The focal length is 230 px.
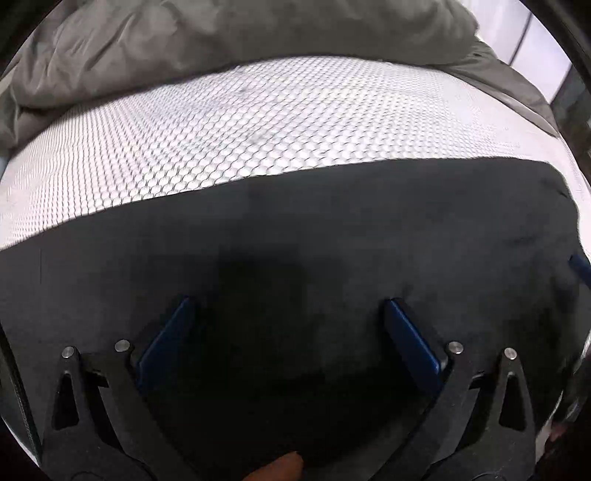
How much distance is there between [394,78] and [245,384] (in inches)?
15.88

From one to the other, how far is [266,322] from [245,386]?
0.135ft

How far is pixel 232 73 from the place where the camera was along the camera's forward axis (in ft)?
0.826

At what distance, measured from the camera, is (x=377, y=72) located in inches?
10.39

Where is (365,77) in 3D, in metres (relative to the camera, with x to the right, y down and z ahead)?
(0.103, -0.220, 0.252)

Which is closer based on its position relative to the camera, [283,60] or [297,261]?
[297,261]

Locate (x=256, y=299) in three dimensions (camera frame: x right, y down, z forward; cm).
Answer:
(-2.1, 3.9, 12.8)

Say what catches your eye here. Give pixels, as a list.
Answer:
- rumpled grey duvet [228,41]

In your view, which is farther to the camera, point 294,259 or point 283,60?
point 283,60

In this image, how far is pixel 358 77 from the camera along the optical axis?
250 mm

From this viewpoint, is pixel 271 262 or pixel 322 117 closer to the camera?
pixel 271 262

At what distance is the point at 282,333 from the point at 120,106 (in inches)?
14.70

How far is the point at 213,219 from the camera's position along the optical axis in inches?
5.96

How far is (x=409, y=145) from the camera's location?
0.193m

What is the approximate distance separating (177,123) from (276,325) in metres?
0.219

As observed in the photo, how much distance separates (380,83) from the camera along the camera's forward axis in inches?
9.78

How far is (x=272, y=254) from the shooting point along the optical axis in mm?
140

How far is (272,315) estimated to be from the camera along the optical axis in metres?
0.125
